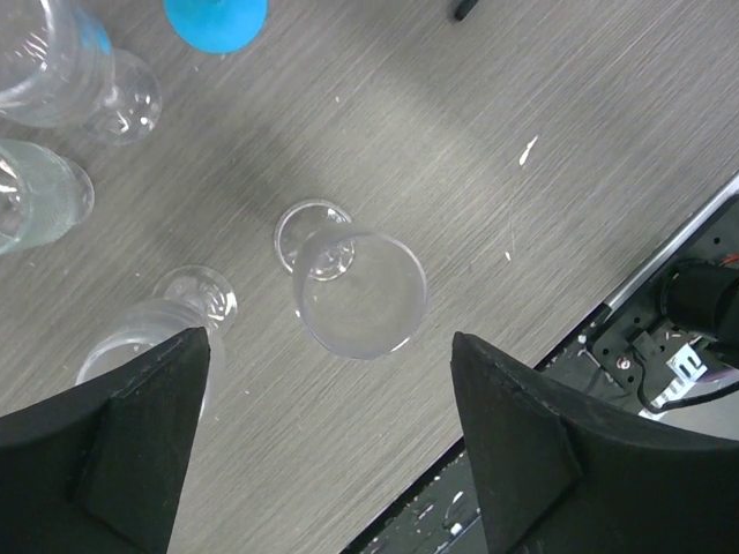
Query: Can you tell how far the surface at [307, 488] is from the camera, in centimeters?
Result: The surface at [307, 488] sits about 44.4 cm away.
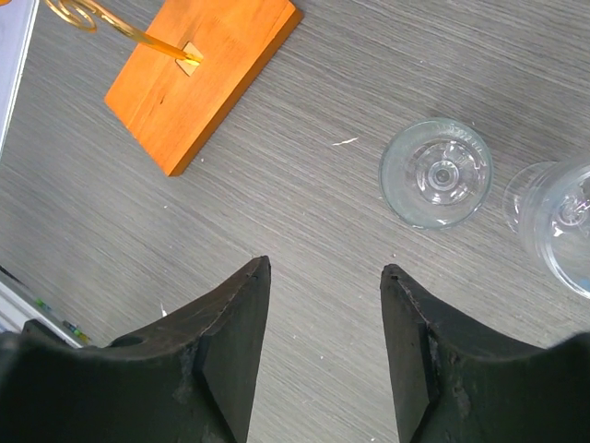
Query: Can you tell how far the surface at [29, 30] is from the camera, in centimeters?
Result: The surface at [29, 30] sits about 52.0 cm away.
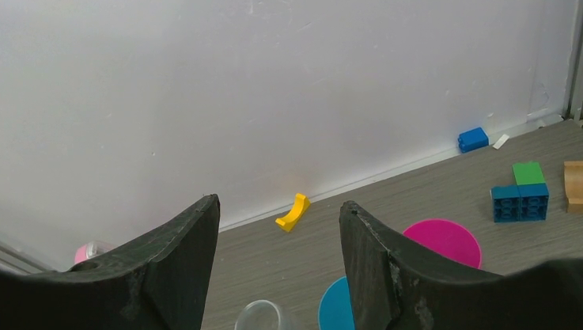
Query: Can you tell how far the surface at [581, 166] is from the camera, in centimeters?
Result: The surface at [581, 166] sits about 49.9 cm away.
